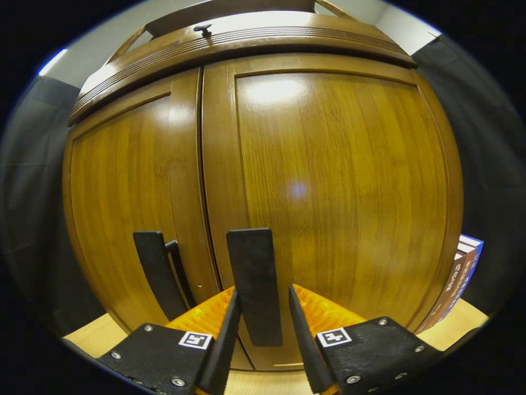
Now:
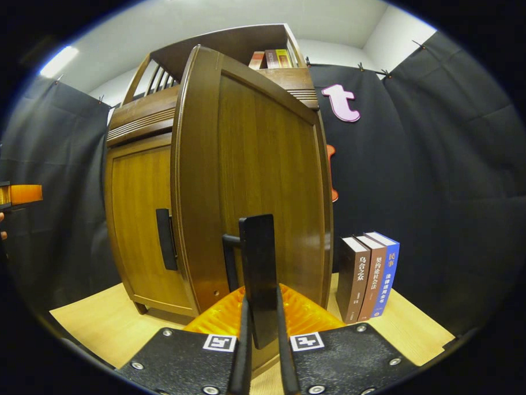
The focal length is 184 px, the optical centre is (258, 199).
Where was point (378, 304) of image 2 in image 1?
[447, 309]
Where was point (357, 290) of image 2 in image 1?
[441, 301]
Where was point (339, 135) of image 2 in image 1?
hidden
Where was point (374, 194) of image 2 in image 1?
hidden
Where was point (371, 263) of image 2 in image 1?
[462, 269]
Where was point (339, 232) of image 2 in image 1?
hidden
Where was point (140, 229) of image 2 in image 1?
[119, 262]
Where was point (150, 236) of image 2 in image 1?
[138, 276]
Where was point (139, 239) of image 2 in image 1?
[122, 278]
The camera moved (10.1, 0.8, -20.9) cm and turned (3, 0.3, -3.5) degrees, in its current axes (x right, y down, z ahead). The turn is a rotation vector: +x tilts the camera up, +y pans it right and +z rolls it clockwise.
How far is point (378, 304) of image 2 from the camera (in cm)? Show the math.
Match in image 1: (447, 309)
Lens distortion: too large to triangulate
Estimated depth ≈ 35.3 cm
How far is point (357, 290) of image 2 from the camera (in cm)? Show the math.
Match in image 1: (441, 301)
Lens distortion: too large to triangulate
Estimated depth ≈ 36.2 cm
